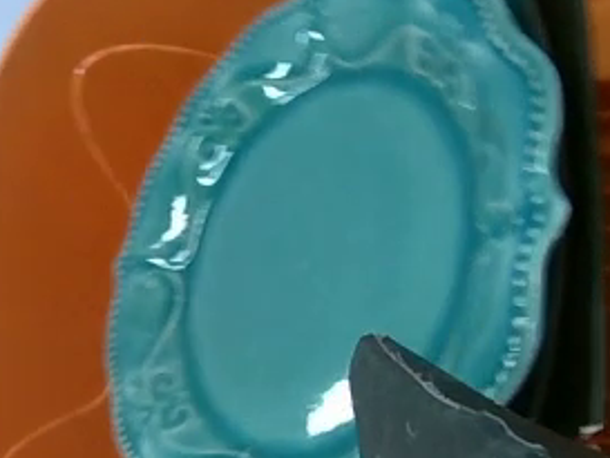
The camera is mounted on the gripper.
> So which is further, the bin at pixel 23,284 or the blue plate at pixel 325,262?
the bin
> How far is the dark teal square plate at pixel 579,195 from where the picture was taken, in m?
Approximately 0.24 meters.
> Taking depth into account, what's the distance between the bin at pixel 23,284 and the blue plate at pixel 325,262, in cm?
approx 20 centimeters
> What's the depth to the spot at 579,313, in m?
Around 0.23 meters.
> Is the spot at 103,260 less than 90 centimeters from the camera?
Yes
